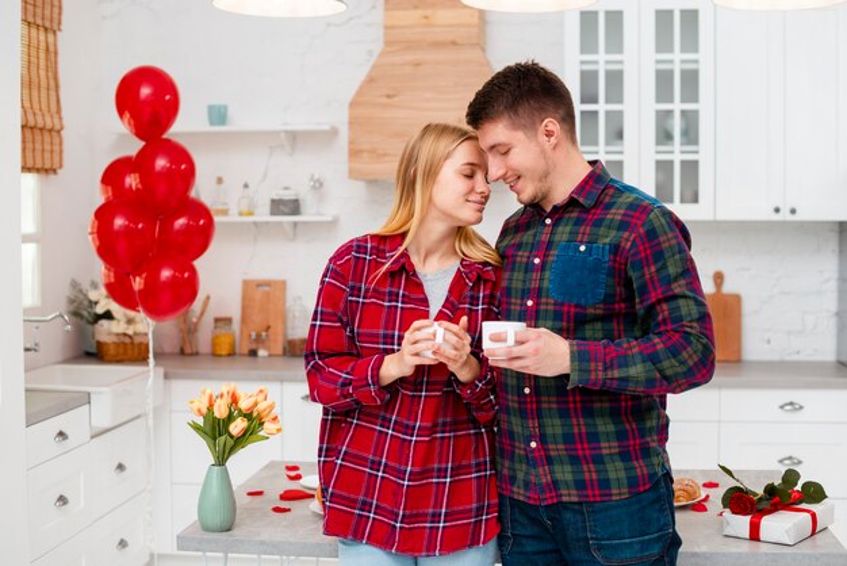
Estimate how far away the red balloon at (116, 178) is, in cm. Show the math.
Edge pixels: (120, 156), (120, 198)
True size ~ 14.0 cm
Size in pixels = 198 - 156 = 42 px
Focal length ~ 1090 px
Distance = focal length * true size / size in pixels = 1090 * 14.0 / 42 = 363.3 cm
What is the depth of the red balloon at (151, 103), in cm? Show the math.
Edge pixels: (147, 65), (147, 142)
True size ~ 25.1 cm
Size in pixels = 142 - 65 = 77 px
Distance = focal length * true size / size in pixels = 1090 * 25.1 / 77 = 355.3 cm
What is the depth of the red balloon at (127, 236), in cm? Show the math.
Edge pixels: (122, 201), (122, 273)
True size ~ 23.4 cm
Size in pixels = 273 - 201 = 72 px
Distance = focal length * true size / size in pixels = 1090 * 23.4 / 72 = 354.2 cm
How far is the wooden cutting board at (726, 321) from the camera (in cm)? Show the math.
Edge pixels: (718, 270), (734, 362)
True size ~ 40.2 cm
Size in pixels = sqrt((734 - 718)**2 + (362 - 270)**2) = 93 px
Distance = focal length * true size / size in pixels = 1090 * 40.2 / 93 = 471.2 cm
